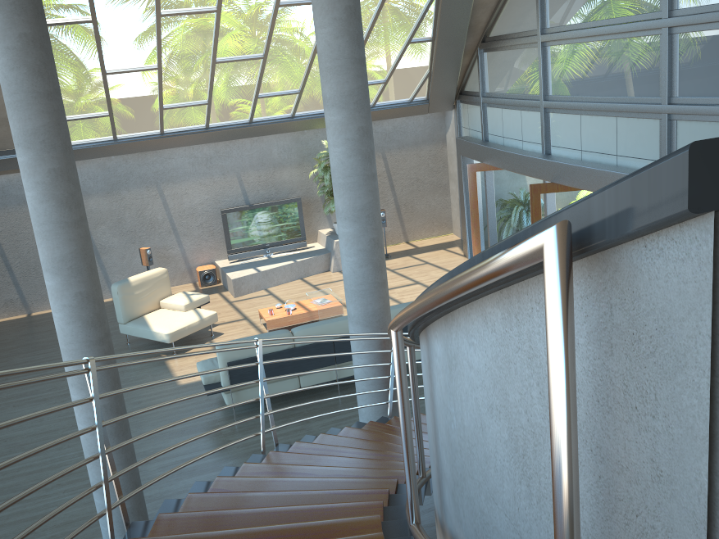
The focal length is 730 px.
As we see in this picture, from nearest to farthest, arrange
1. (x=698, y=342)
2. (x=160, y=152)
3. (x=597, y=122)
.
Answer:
1. (x=698, y=342)
2. (x=597, y=122)
3. (x=160, y=152)

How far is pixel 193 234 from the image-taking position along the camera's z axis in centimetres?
1403

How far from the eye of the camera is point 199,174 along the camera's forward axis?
13809mm

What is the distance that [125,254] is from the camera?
13.7m

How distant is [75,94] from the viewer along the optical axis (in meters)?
10.4

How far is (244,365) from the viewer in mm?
4450

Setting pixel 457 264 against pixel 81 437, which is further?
pixel 457 264

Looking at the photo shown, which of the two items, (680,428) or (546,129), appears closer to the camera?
(680,428)

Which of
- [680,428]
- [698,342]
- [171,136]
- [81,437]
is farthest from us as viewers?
[171,136]

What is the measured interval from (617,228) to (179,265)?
1361cm

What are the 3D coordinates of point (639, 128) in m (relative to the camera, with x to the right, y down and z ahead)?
(3.19, -1.61, 8.26)

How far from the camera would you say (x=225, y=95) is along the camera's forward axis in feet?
37.9

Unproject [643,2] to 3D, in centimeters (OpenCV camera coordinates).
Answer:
(307, -289, 785)

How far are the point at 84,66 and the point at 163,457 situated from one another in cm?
541

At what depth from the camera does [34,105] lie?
4.98 metres

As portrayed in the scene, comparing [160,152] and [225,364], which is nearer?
[225,364]

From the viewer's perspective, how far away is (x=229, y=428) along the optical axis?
8.17 m

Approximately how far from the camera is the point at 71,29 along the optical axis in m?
8.89

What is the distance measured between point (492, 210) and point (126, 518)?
10.0 m

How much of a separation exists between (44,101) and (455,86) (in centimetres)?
938

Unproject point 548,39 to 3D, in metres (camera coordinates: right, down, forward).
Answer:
(2.52, -3.06, 9.65)

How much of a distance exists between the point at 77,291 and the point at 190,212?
8.72 metres

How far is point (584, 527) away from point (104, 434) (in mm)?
2157
